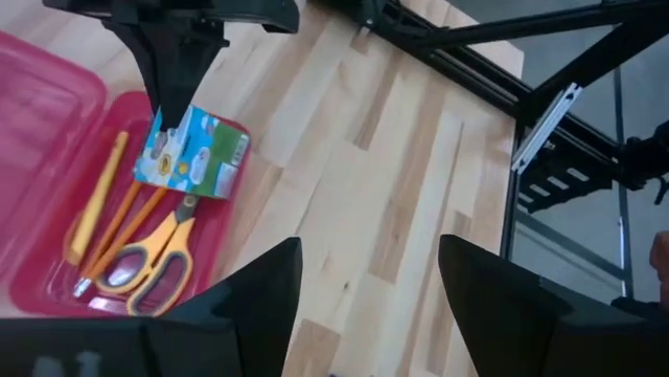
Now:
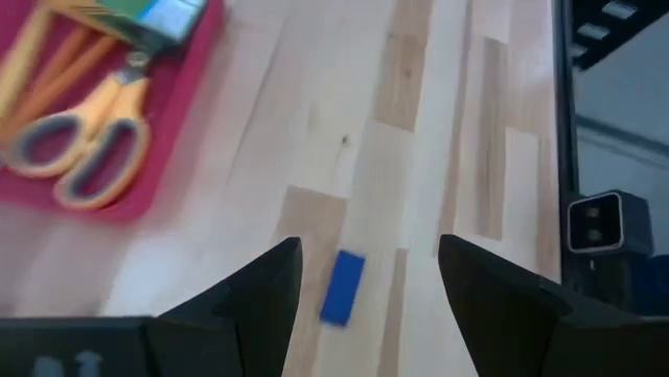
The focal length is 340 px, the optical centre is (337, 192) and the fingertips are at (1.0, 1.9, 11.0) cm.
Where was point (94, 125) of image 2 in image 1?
[156, 254]
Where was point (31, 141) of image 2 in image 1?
[112, 265]
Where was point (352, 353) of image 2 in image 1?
out of view
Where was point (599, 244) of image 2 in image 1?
out of view
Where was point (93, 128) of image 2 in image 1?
[155, 256]
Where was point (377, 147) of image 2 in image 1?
[368, 294]
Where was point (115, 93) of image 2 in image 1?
[172, 229]
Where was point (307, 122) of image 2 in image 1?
[322, 266]
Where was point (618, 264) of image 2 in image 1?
out of view
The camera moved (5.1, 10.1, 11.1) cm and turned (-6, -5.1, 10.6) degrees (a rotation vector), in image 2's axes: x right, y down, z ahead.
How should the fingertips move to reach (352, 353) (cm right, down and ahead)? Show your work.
In image 1: out of view, so can't triangulate
Estimated depth: about 22.3 cm
Right of the camera = (x - centre x) * depth / focal length = (352 - 337) * 22.3 / 340 = 1.0 cm
Down from the camera = (y - centre y) * depth / focal length = (353 - 192) * 22.3 / 340 = 10.6 cm
Offset = (right, down, depth) - fingertips = (1.0, 10.6, 22.3) - (1.0, 1.9, 11.0) = (0.0, 8.7, 11.3) cm
Between the fingers? no
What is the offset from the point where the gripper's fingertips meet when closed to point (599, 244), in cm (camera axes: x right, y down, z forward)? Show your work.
In image 1: out of view, so can't triangulate
Estimated depth: about 24.9 cm
Right of the camera: about 19.5 cm
Down from the camera: about 3.9 cm
Offset = (right, down, depth) - fingertips = (19.5, 3.9, 24.9) - (1.0, 1.9, 11.0) = (18.5, 2.0, 13.9) cm
Between the fingers? no
